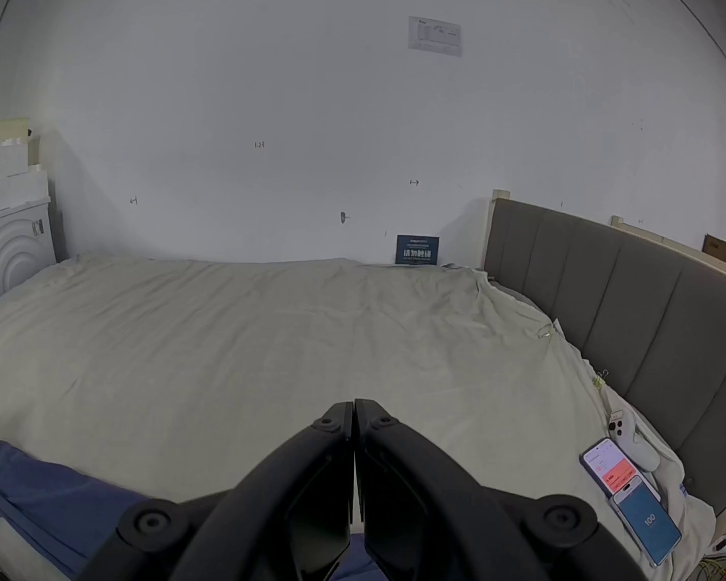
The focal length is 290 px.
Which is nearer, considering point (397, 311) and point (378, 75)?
point (397, 311)

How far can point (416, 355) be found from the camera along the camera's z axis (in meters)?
0.564

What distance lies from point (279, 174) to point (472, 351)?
91.8cm

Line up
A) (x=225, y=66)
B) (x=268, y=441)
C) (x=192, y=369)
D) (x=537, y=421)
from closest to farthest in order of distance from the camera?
(x=268, y=441) → (x=537, y=421) → (x=192, y=369) → (x=225, y=66)

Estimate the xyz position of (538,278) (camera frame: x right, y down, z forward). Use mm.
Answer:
(491, -31, 711)

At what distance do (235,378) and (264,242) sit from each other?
2.515 feet

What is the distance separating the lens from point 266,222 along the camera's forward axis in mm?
1090

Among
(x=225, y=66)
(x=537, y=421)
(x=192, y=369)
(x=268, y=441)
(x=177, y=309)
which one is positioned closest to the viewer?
(x=268, y=441)

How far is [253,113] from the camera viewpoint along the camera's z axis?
919mm

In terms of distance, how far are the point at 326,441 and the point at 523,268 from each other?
0.876 meters

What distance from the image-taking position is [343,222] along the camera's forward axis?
1110mm

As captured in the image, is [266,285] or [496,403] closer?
[496,403]

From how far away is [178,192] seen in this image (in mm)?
1013

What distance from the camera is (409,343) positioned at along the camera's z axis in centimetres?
60.0

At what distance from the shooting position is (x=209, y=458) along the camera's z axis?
12.31 inches

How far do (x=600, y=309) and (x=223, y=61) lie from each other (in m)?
1.466

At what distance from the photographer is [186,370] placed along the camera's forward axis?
1.502 ft

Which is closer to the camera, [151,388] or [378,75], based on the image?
[151,388]

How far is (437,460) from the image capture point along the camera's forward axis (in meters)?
0.066

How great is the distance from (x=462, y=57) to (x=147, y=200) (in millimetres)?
1480

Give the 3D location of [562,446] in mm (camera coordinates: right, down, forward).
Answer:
(308, 244, 333)

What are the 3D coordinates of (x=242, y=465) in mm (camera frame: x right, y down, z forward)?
(-157, 233, 315)

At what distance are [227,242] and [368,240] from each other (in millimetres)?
592
